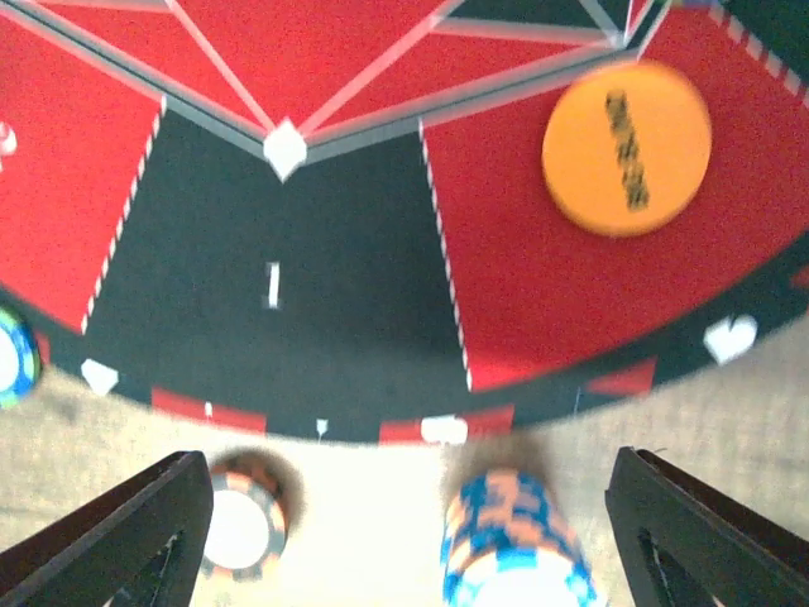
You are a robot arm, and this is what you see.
Any round mat in view?
Yes.
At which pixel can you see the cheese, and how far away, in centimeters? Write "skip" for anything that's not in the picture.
skip
Give a pixel on the table, and its distance along the optical axis in centimeters. Write "skip" for anything that's not in the picture.
(x=368, y=495), 17.8 centimeters
Hey, how wide's the orange button? Write "skip" for anything that's not in the picture.
4.8 centimeters.
